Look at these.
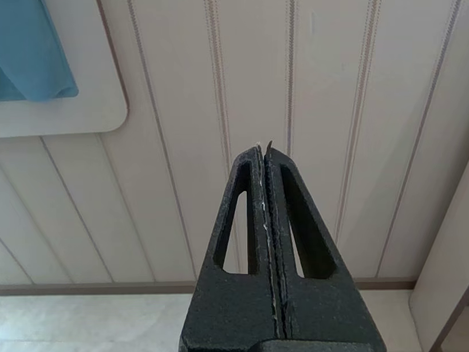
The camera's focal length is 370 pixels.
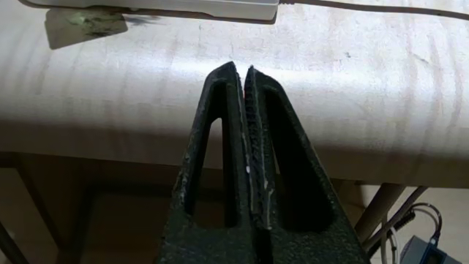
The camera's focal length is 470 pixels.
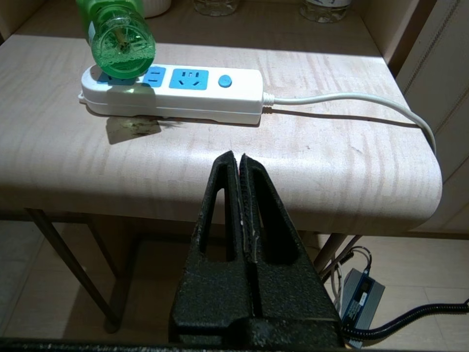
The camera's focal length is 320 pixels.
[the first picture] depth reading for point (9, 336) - 103.4 cm
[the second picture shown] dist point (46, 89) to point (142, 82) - 5.8 cm
